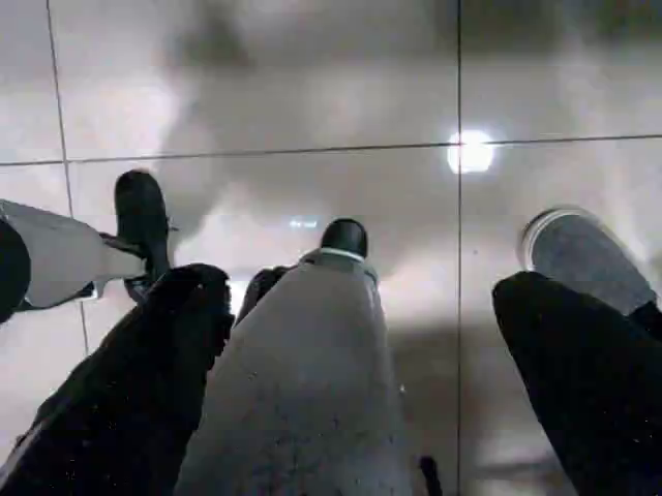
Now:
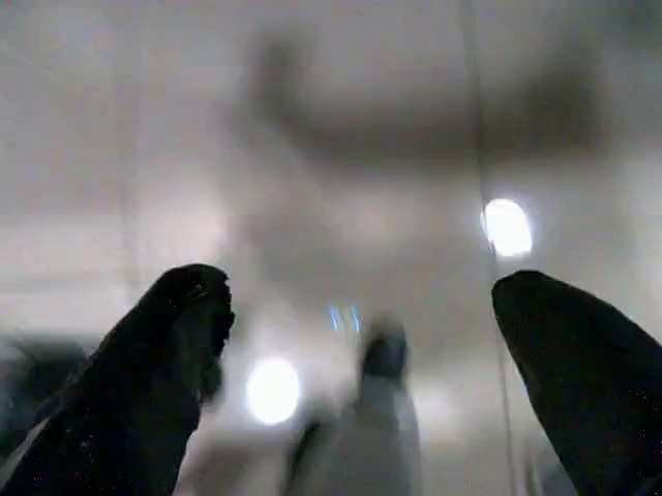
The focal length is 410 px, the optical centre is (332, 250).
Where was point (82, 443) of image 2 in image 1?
on the gripper
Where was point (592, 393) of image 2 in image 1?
on the gripper
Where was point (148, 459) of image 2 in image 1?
on the gripper
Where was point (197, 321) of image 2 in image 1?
on the gripper
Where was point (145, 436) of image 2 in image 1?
on the gripper
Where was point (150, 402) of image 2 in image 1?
on the gripper
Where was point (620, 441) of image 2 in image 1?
on the gripper
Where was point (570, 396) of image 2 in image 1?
on the gripper
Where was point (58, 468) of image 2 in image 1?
on the gripper
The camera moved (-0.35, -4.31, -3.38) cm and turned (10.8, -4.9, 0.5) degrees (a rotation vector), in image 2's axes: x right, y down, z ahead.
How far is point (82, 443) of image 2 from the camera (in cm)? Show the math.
Match in image 1: it moves with the camera, so can't triangulate
Depth by eye ~ 5.4 cm
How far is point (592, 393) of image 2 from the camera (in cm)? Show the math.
Match in image 1: it moves with the camera, so can't triangulate
Depth by eye ~ 7.9 cm
